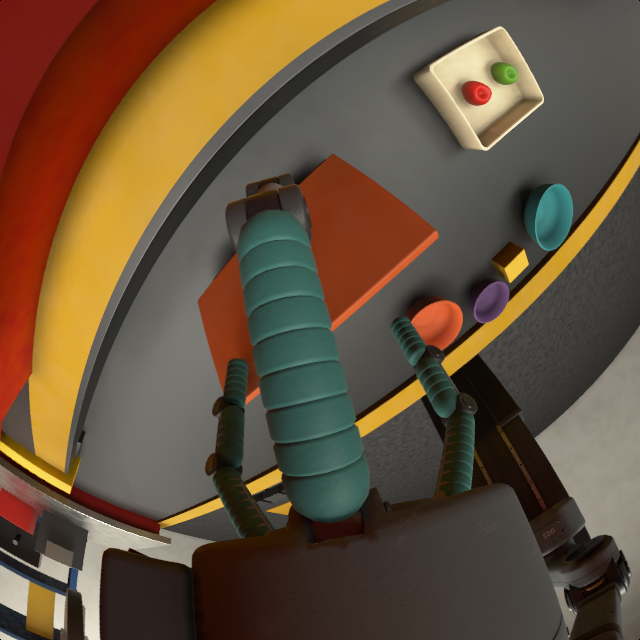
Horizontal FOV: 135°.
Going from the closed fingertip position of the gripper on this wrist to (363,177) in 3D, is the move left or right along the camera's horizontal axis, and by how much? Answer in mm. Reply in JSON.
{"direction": "right", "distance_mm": 41}

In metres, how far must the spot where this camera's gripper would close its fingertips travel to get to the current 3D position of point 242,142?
0.180

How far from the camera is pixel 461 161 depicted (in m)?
0.279

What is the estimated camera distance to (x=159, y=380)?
40.4 cm

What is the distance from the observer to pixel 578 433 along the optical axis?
2855 millimetres

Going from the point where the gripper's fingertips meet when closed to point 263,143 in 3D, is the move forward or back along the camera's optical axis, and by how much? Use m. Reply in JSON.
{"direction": "forward", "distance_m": 0.071}

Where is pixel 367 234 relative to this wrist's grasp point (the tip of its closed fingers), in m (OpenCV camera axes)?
(0.039, -0.046, -0.006)

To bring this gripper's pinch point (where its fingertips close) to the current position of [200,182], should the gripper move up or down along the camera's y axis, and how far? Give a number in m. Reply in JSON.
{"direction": "up", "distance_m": 0.110}

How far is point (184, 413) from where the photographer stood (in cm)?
45.7

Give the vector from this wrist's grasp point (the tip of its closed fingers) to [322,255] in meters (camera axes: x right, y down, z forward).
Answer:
(0.010, -0.035, 0.010)

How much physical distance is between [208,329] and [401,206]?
0.645 ft

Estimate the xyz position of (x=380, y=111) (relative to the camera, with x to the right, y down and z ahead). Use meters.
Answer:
(0.068, -0.236, 0.239)

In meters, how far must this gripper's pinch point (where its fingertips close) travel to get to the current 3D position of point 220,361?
0.101

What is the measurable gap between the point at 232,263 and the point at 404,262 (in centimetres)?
16.3

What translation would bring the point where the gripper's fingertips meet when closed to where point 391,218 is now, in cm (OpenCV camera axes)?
(5.4, -5.5, -1.4)

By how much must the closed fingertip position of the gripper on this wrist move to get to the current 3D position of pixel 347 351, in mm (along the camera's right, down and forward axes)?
(52, 59, 249)

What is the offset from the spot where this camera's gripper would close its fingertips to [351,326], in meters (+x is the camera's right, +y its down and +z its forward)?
(0.055, 0.019, 0.223)

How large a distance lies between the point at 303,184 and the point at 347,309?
0.128m

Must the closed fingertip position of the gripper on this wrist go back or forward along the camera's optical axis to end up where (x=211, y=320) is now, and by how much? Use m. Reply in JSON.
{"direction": "forward", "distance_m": 0.068}

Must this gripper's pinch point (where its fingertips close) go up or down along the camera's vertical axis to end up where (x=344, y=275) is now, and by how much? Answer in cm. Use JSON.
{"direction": "up", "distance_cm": 1.9}
